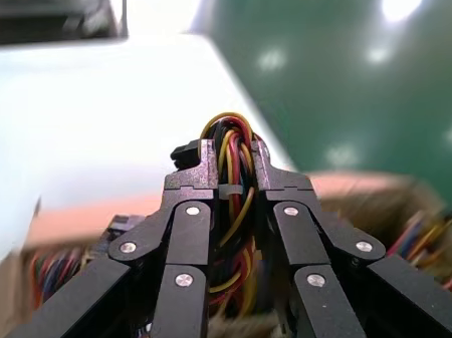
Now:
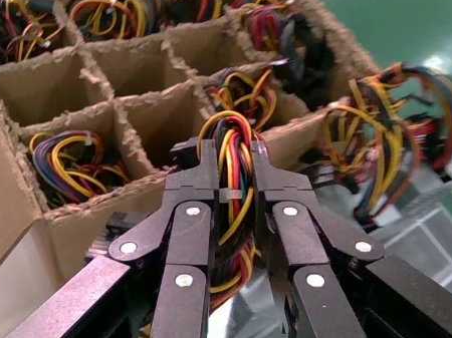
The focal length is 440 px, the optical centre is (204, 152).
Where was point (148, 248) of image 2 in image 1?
on the gripper
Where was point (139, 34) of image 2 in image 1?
[242, 313]
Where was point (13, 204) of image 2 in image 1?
out of view
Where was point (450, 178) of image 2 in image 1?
out of view
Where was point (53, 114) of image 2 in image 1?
out of view
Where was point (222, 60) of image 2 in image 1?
out of view
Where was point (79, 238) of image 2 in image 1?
out of view
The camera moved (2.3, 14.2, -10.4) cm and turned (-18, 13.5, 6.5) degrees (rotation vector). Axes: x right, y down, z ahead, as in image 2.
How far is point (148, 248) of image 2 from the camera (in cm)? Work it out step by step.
Same point in image 1: it moves with the camera, so can't triangulate
Estimated depth ≈ 10.1 cm
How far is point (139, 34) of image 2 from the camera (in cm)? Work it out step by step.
Same point in image 1: (242, 313)
Lens distortion: small
With the camera's turn undone = (242, 313) rotated by (18, -13.5, -6.5) degrees = (147, 169)
Disparity in y = 169 - 34 = 135 px
Pixels from centre = 169 - 152 = 17 px
Depth = (focal length * move down - pixels from centre * move ahead) / disparity = (440 * 14.2 - 17 * (-10.4)) / 135 = (6248 - (-176.8)) / 135 = 6424.8 / 135 = 47.6 cm
